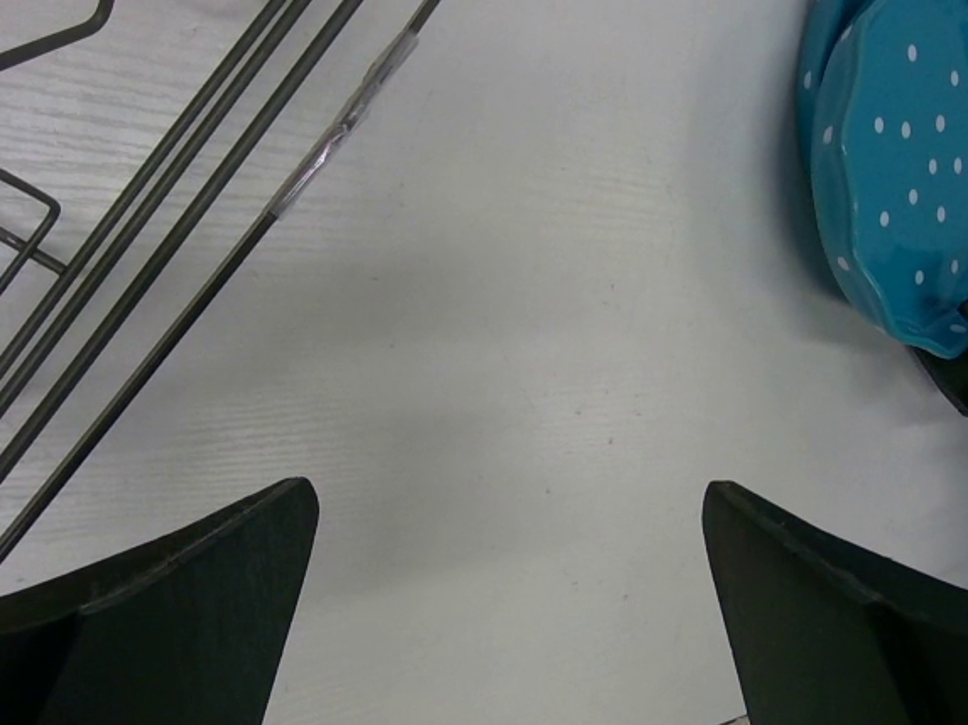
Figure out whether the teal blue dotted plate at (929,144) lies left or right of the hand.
Right.

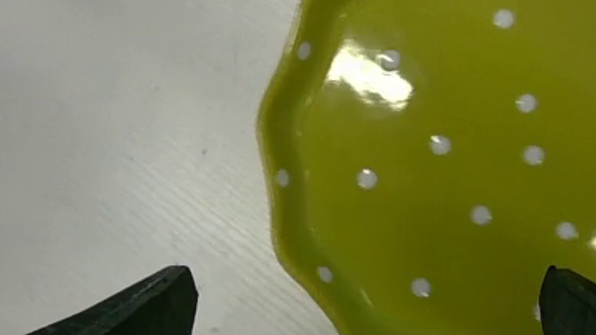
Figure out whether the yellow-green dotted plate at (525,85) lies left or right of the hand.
Right.

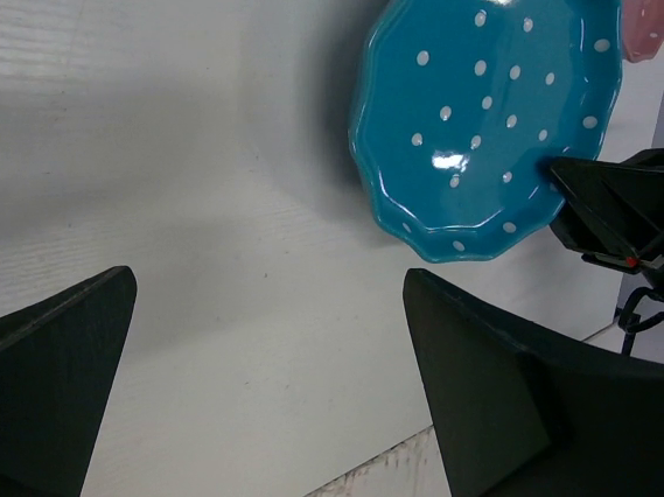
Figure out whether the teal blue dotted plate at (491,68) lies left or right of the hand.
Right.

